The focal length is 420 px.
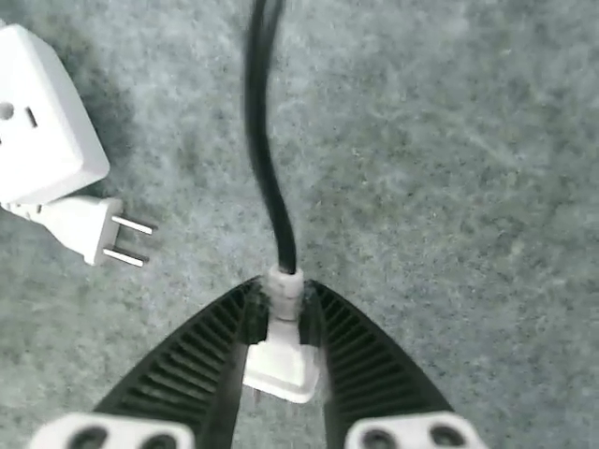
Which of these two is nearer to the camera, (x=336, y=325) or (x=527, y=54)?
(x=336, y=325)

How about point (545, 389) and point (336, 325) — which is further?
point (545, 389)

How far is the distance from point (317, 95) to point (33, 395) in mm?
163

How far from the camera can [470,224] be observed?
0.498 ft

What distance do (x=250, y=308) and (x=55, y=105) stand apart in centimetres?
8.5

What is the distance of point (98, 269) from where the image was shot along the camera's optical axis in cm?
15.9

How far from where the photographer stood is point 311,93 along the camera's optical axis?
0.143m

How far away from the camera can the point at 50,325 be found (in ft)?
0.537

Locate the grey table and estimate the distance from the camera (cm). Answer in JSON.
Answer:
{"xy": [468, 140], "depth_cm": 14.5}

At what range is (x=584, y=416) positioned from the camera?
0.168 meters

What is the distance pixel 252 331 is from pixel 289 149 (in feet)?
0.217

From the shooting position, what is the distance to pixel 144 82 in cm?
14.4

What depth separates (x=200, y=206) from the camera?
153 millimetres

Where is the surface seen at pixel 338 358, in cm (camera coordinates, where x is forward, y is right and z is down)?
(9.7, 0.7, 3.1)

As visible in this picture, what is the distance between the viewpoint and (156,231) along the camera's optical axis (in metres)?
0.155

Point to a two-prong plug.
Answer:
(280,366)

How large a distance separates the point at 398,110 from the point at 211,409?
0.108 m

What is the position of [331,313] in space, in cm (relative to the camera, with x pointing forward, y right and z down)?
(11.4, 0.6, 2.4)
